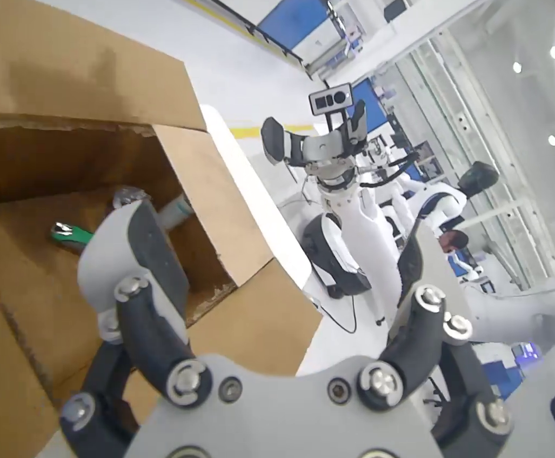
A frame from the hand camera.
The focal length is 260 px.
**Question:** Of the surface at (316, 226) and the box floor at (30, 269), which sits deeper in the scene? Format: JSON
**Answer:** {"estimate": "surface at (316, 226)"}

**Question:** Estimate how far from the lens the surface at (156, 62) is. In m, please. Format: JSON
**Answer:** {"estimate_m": 0.337}

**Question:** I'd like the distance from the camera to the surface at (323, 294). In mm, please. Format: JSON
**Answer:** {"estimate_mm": 2137}

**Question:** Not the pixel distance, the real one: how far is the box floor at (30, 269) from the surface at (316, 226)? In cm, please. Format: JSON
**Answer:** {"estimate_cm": 189.0}

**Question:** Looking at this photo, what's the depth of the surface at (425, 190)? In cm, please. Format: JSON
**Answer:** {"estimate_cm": 178.8}

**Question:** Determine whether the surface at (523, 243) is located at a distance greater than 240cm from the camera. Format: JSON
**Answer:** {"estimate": true}

